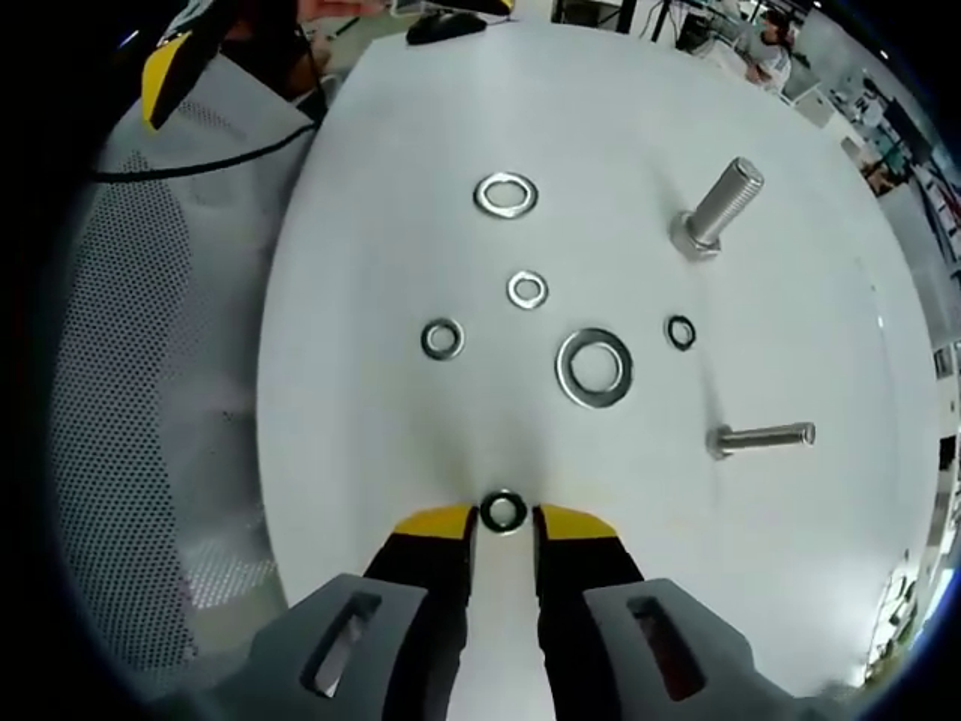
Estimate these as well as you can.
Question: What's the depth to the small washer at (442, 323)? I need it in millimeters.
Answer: Approximately 138 millimeters.

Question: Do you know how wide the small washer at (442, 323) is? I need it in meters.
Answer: Approximately 0.019 meters.

